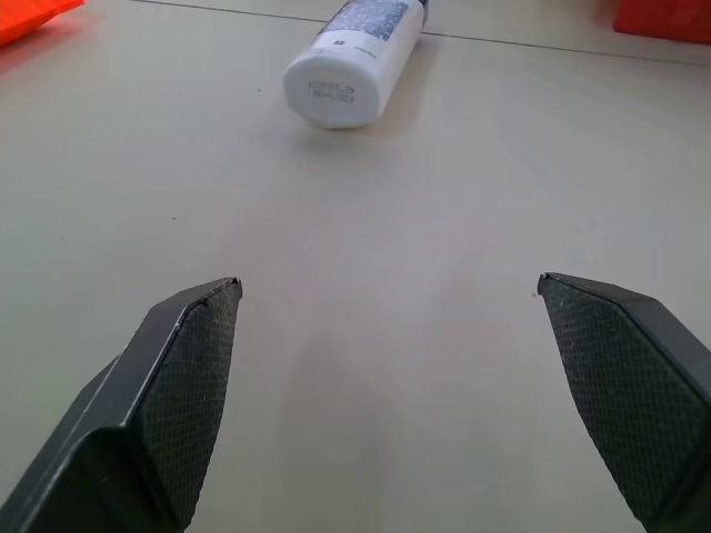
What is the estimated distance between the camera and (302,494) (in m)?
0.092

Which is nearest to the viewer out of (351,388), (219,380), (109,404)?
(109,404)

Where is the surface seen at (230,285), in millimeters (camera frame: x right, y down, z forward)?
(-26, 4, 94)

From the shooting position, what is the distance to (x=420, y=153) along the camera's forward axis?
194mm

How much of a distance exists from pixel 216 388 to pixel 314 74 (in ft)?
0.501

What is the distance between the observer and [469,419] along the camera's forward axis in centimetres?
10.3

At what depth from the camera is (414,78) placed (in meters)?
0.244

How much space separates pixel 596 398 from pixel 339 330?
0.068m

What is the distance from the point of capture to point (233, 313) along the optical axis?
0.310 ft

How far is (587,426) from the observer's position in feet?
0.259

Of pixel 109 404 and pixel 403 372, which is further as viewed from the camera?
pixel 403 372

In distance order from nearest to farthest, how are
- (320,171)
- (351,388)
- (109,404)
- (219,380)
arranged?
1. (109,404)
2. (219,380)
3. (351,388)
4. (320,171)

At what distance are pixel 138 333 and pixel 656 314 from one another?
0.083 meters

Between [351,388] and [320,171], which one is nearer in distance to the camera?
[351,388]

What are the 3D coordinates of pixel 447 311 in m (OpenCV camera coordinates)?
(0.029, 0.013, 0.129)

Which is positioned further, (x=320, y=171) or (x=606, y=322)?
(x=320, y=171)

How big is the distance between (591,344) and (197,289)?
0.075m

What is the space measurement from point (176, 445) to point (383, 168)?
14.7 centimetres

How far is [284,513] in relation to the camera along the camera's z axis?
87mm

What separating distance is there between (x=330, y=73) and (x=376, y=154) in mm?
40

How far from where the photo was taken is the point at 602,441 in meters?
0.075

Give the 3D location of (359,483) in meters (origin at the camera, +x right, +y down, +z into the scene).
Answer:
(0.002, 0.048, 0.096)

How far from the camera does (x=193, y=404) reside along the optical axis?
0.071 metres
